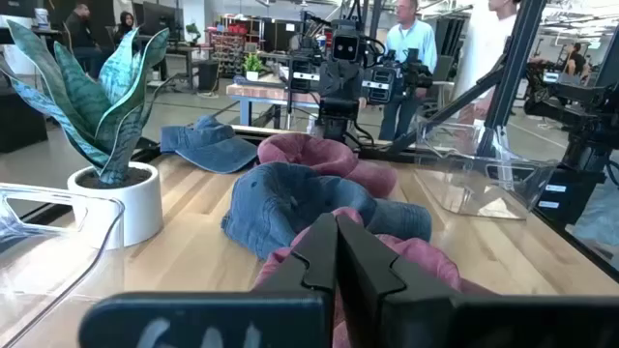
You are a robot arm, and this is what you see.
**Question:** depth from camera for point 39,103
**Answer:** ~30.2 cm

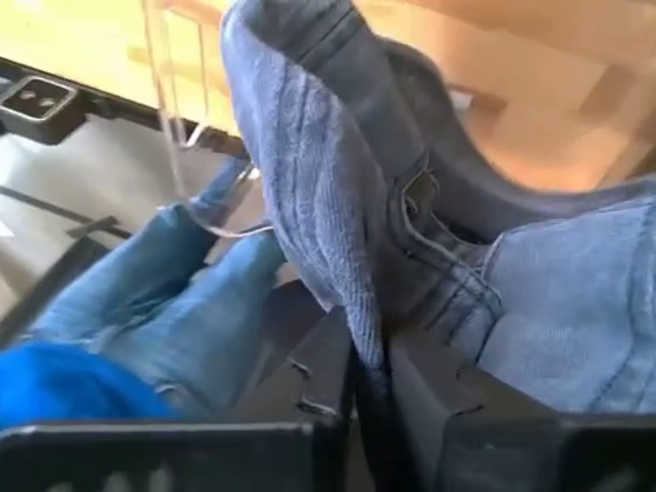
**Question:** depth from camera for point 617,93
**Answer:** ~24.8 cm

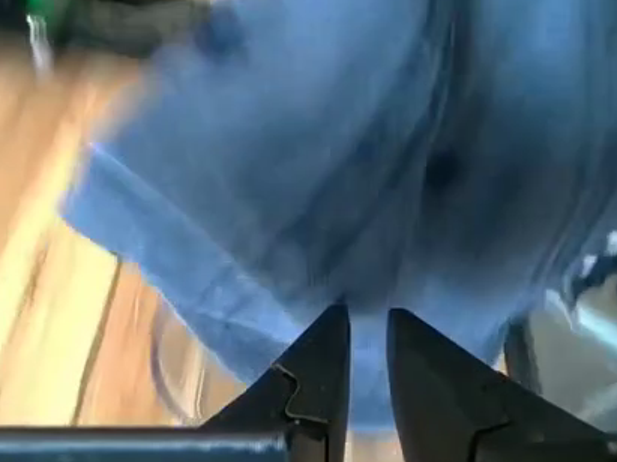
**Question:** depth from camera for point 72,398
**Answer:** ~22.5 cm

